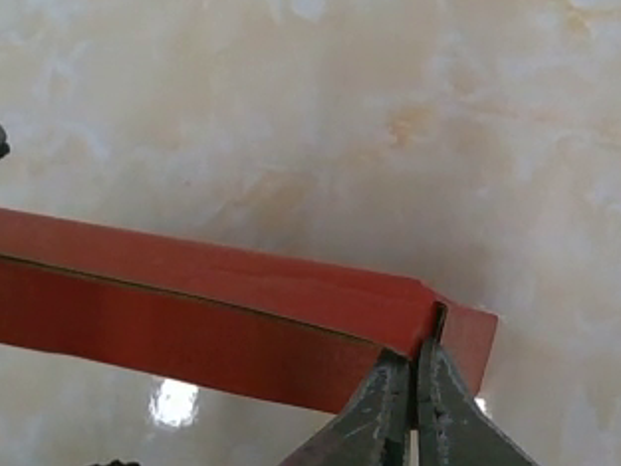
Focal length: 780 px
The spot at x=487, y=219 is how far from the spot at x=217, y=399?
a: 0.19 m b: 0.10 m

b

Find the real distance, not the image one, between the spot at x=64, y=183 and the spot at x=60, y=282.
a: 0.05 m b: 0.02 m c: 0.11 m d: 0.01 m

c

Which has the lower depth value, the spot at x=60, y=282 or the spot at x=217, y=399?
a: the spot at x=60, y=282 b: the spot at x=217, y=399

a

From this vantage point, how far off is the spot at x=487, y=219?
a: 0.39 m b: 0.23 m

b

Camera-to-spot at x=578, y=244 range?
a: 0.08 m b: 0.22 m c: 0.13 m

b

